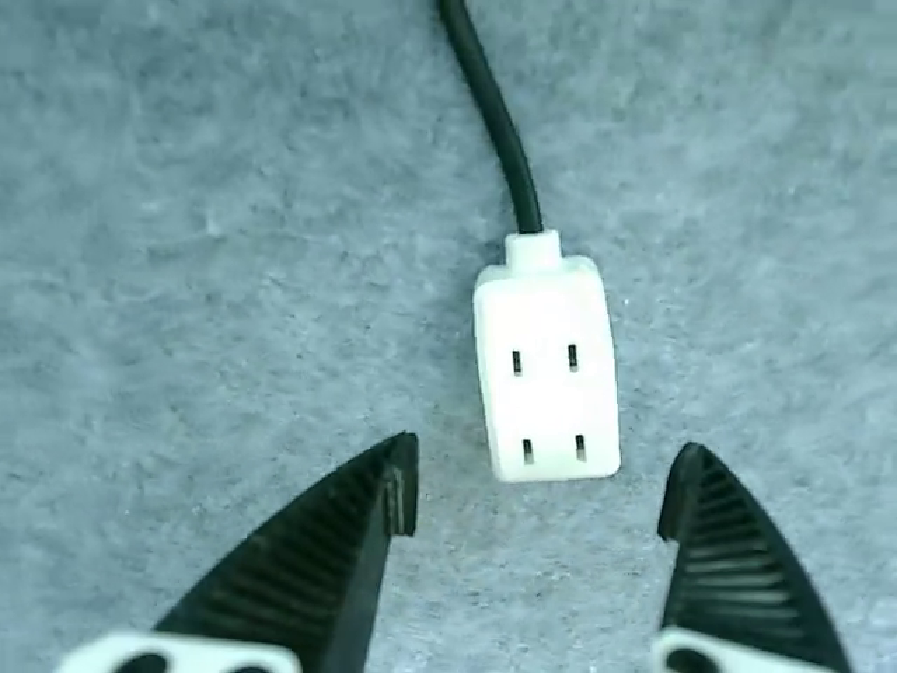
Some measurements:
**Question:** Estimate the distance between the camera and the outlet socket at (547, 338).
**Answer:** 13.8 centimeters

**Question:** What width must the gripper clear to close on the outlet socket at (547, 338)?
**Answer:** 3.0 centimeters

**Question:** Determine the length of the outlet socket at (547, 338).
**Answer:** 5.7 centimeters

